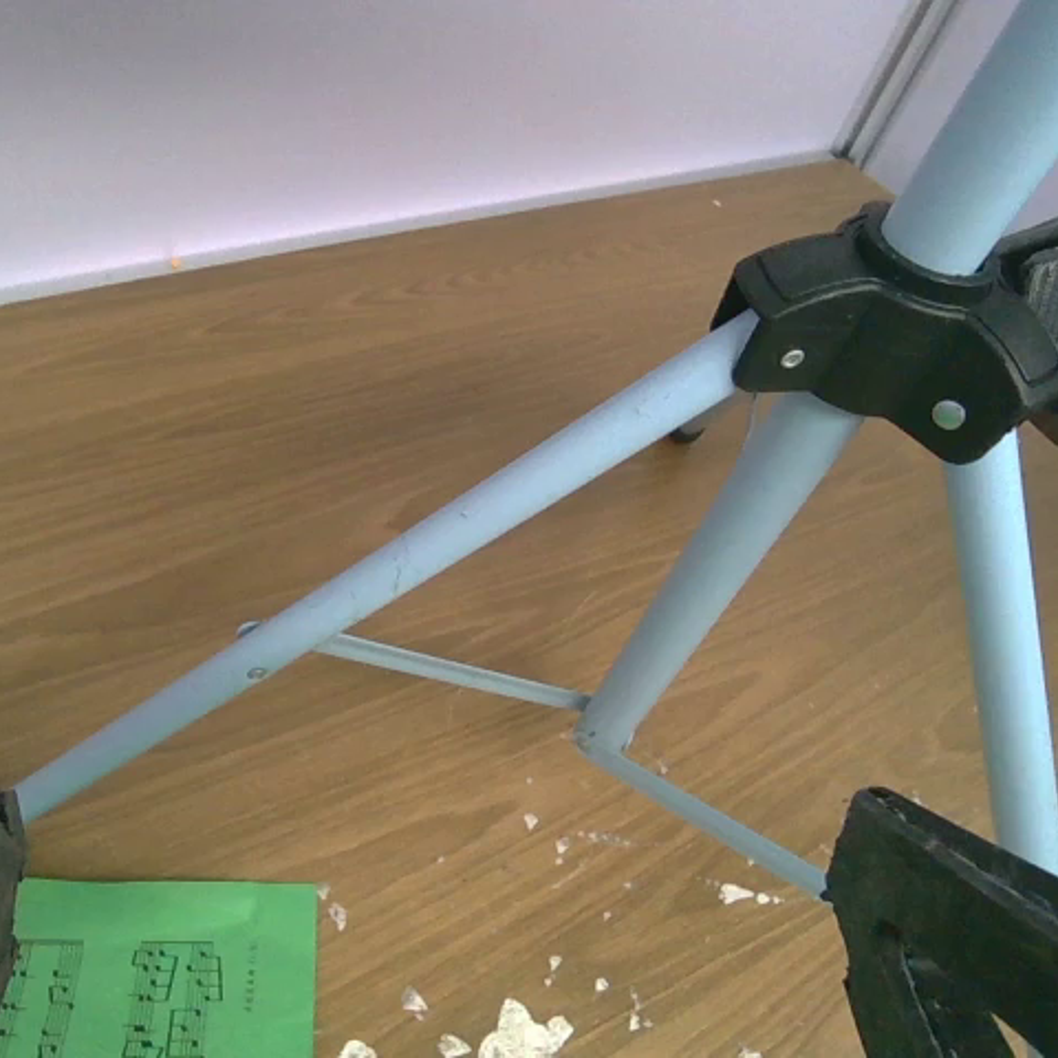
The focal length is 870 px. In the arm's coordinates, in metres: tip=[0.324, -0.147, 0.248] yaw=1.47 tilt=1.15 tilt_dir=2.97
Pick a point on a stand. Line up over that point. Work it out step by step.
Stand: at (1052, 65)
Where the gripper would land: below the image
Error right in the image ≈ 0.094 m
Error up in the image ≈ 0.107 m
Image right, in the arm's axes = (cos(yaw), sin(yaw)) = (cos(1.47), sin(1.47)) = (0.101, 0.995)
Image up, in the arm's axes = (-sin(yaw), cos(yaw)) = (-0.995, 0.101)
Move = error right × image right + error up × image up = 0.094 × (0.101, 0.995) + 0.107 × (-0.995, 0.101) = (-0.097, 0.104) m
Goal = tip + move = (0.324, -0.147) + (-0.097, 0.104) = (0.227, -0.043) m
Length of the move = √((-0.097)² + 0.104²) = 0.142 m
Lined up already (within 0.02 m)? 0.142 ≥ 0.02, so no
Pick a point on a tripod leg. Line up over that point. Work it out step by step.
Tripod leg: at (984, 490)
Where the gripper would land: below the image
Error right in the image ≈ 0.126 m
Error up in the image ≈ 0.090 m
Image right, in the arm's axes = (cos(yaw), sin(yaw)) = (cos(1.47), sin(1.47)) = (0.101, 0.995)
Image up, in the arm's axes = (-sin(yaw), cos(yaw)) = (-0.995, 0.101)
Move = error right × image right + error up × image up = 0.126 × (0.101, 0.995) + 0.090 × (-0.995, 0.101) = (-0.077, 0.134) m
Goal = tip + move = (0.324, -0.147) + (-0.077, 0.134) = (0.247, -0.013) m
Length of the move = √((-0.077)² + 0.134²) = 0.155 m
Lined up already (within 0.02 m)? 0.155 ≥ 0.02, so no
